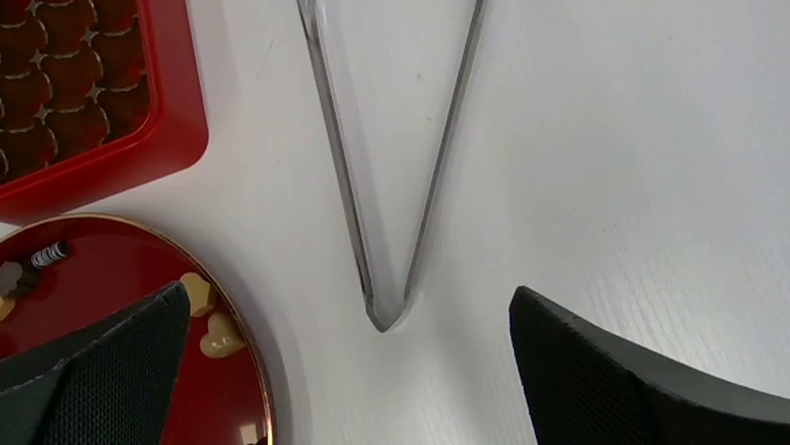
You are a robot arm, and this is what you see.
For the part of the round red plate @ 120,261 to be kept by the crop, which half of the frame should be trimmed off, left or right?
Right
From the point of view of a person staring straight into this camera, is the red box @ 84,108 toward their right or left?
Right
